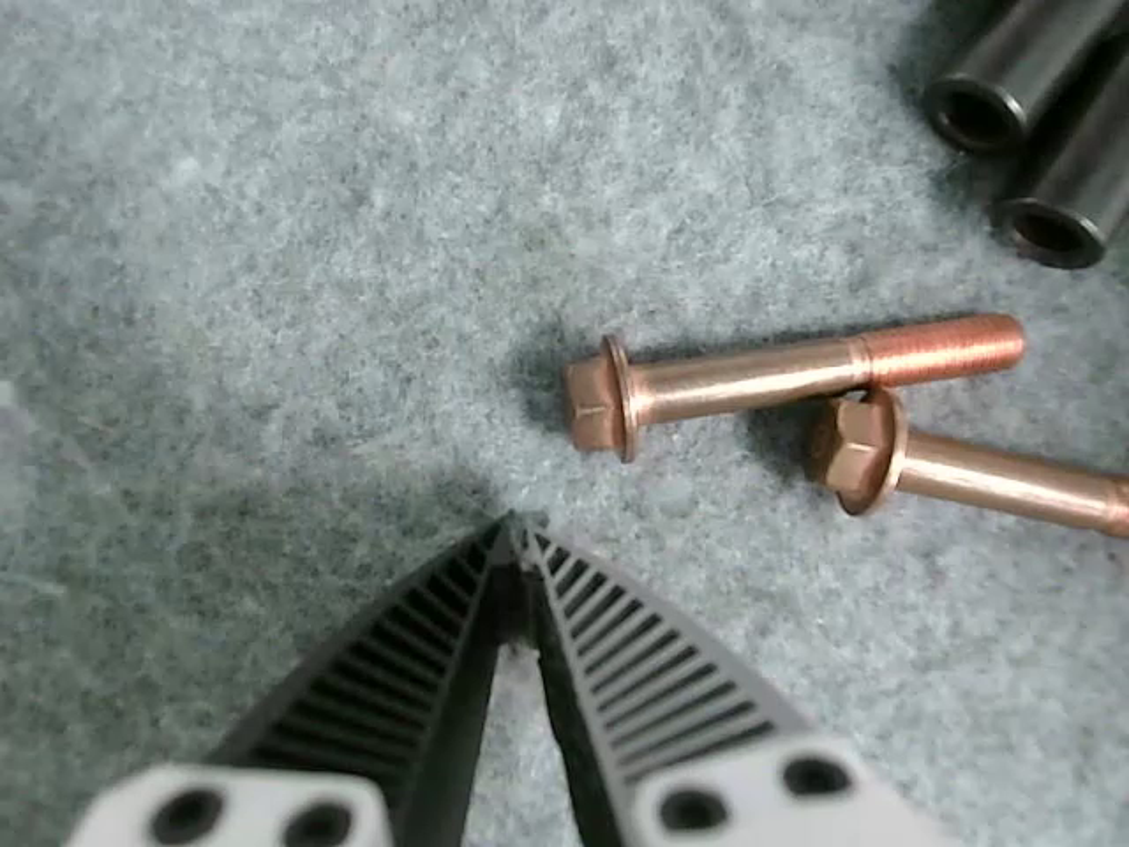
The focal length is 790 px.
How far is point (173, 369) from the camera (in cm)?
14.1
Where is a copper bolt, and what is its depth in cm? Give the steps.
Pixel: (868, 454)
Endpoints: (812, 446), (1083, 470)
Apparent size = sqrt((1083 - 812)^2 + (470 - 446)^2) = 272 px
Physical size ≈ 4.2 cm
Depth = focal length * physical size / apparent size = 790 * 4.2 / 272 = 12.2 cm
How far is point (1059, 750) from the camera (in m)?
0.130
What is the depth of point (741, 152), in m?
0.138
